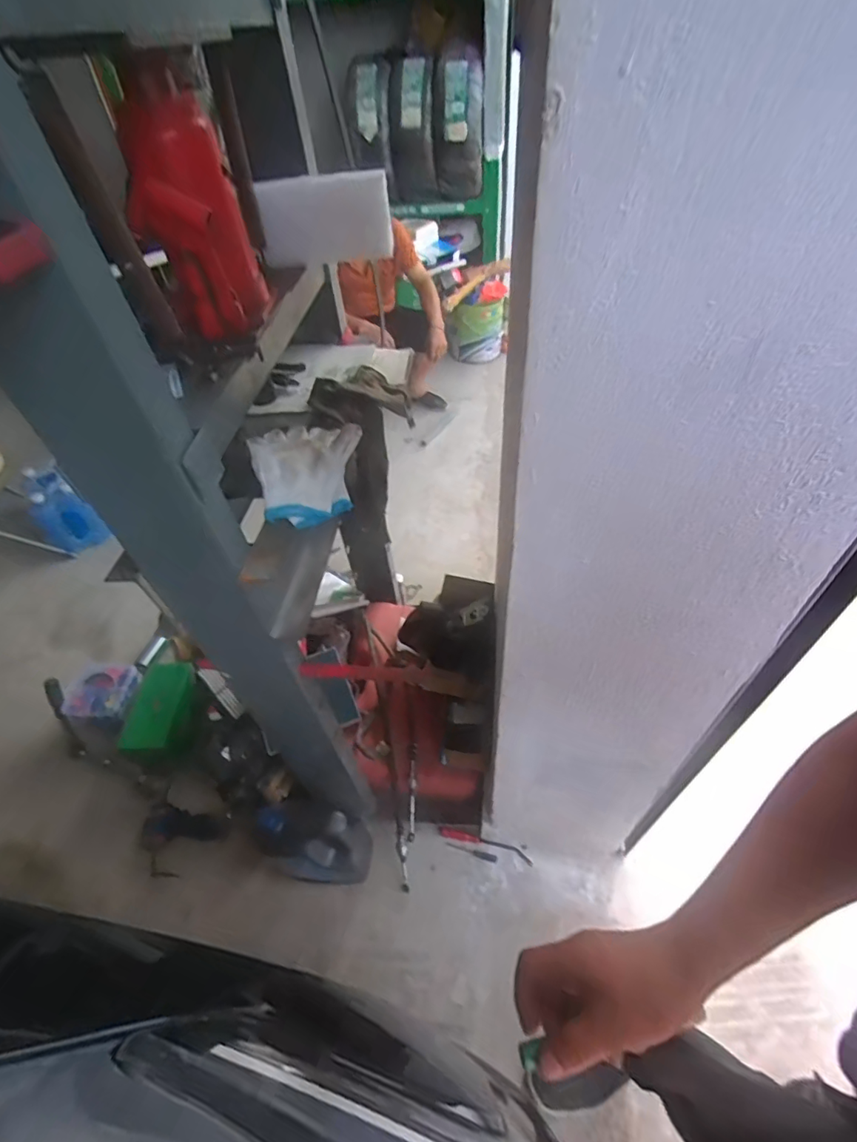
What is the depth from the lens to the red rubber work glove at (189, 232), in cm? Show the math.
Opposite edges: (147, 101), (227, 342)
Physical size across the line of sight ≈ 29.1 cm
Size in pixels = √((227 - 147)² + (342 - 101)²) = 254 px
Focal length ≈ 510 px
Distance = focal length · physical size / size in pixels = 510 · 29.1 / 254 = 58.4 cm
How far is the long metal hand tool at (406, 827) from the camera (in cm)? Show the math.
Opposite edges: (413, 745), (402, 890)
Physical size across the line of sight ≈ 34.5 cm
Size in pixels = √((413 - 402)² + (890 - 745)²) = 145 px
Distance = focal length · physical size / size in pixels = 510 · 34.5 / 145 = 121.3 cm
